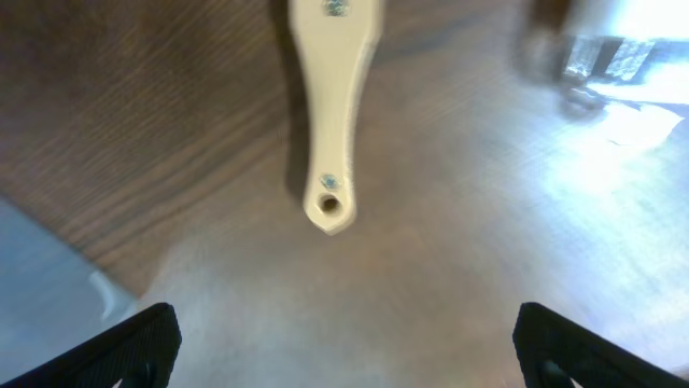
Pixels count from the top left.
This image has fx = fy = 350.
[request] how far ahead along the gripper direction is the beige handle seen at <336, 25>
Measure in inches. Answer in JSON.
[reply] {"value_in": 3.3}
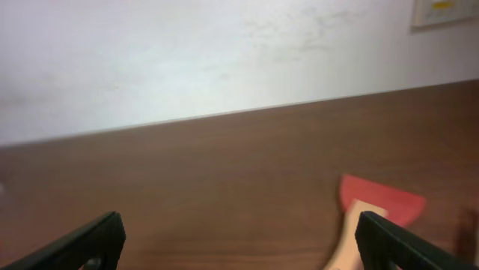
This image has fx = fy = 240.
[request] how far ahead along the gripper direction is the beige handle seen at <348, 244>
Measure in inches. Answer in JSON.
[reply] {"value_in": 4.4}
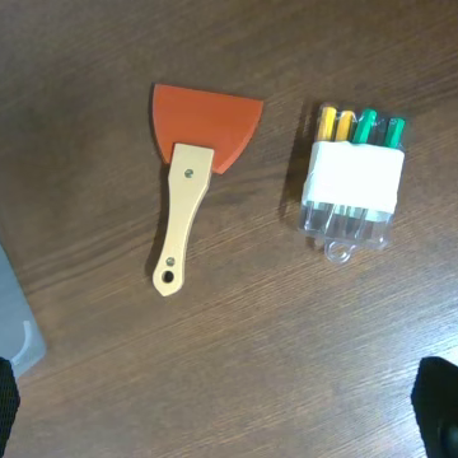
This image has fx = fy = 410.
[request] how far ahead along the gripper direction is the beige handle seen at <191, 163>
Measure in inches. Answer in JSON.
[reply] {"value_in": 10.7}
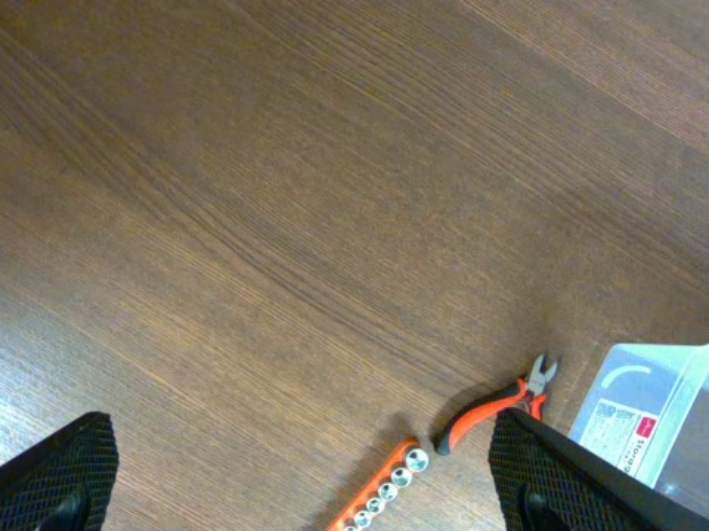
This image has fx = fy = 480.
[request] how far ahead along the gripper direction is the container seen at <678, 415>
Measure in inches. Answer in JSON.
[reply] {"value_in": 5.2}
